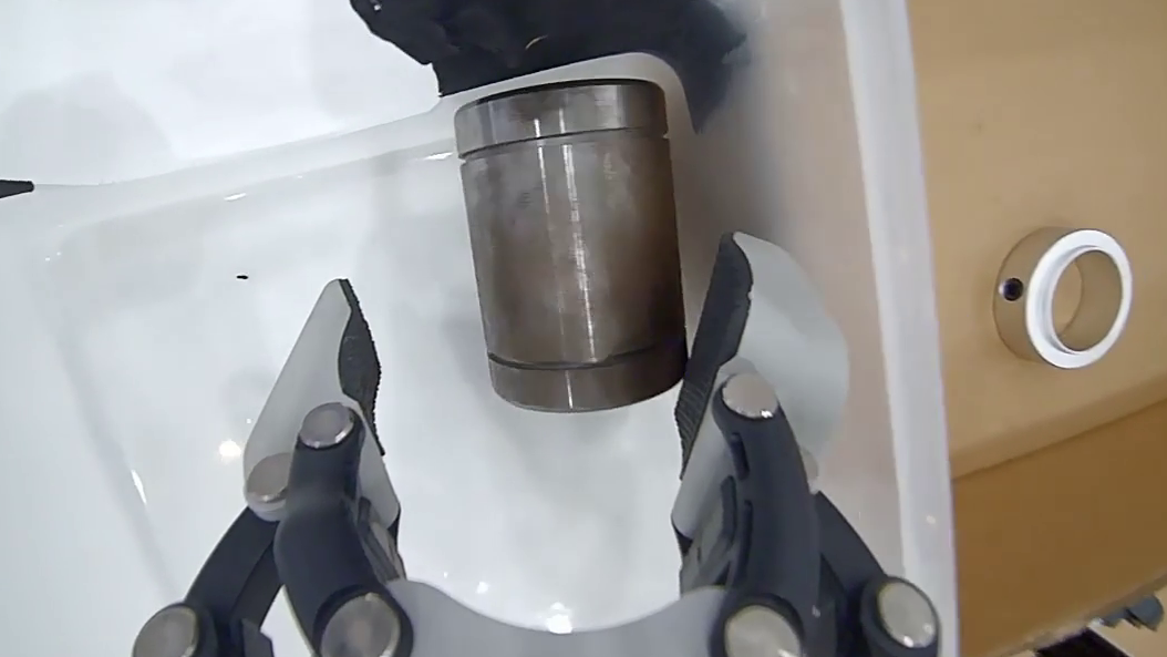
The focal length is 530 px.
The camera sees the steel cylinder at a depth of four inches.
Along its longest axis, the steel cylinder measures three inches.
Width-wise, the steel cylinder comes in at two inches.
